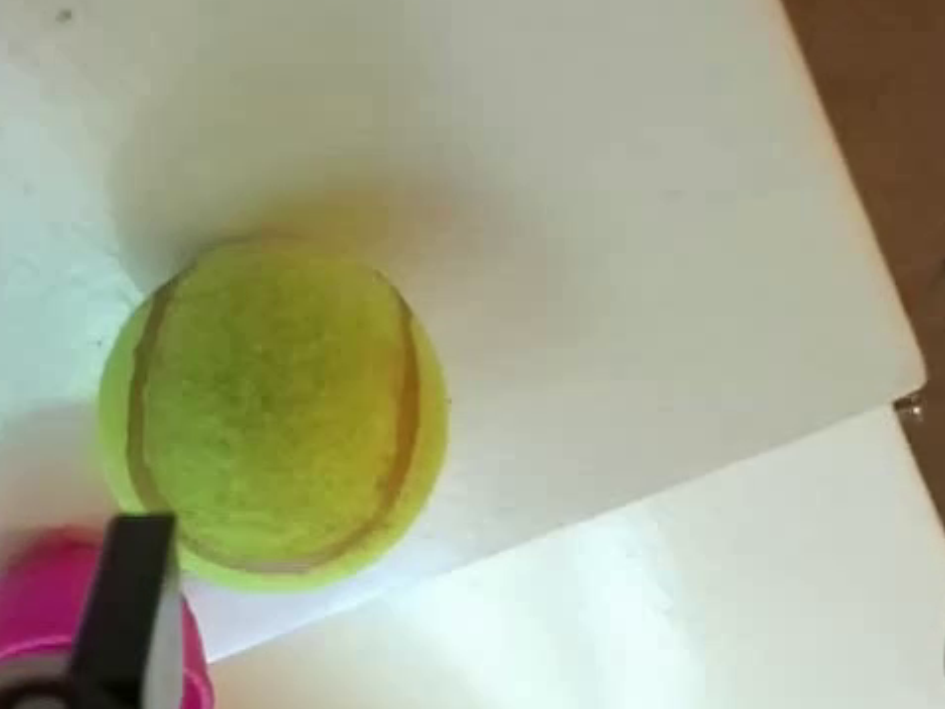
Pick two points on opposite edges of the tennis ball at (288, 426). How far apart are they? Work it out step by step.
Physical size ≈ 5.9 cm
Endpoints: (158, 292), (397, 538)
Size in pixels = √((397 − 158)² + (538 − 292)²) = 343 px
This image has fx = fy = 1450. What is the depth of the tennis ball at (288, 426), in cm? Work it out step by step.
Distance = focal length × physical size / size in pixels = 1450 × 5.9 / 343 = 24.9 cm
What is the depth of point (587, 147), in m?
0.26
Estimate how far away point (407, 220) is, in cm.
27.5
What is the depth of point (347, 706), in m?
0.83
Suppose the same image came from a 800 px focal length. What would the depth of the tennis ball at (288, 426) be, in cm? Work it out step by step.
Distance = focal length × physical size / size in pixels = 800 × 5.9 / 343 = 13.8 cm
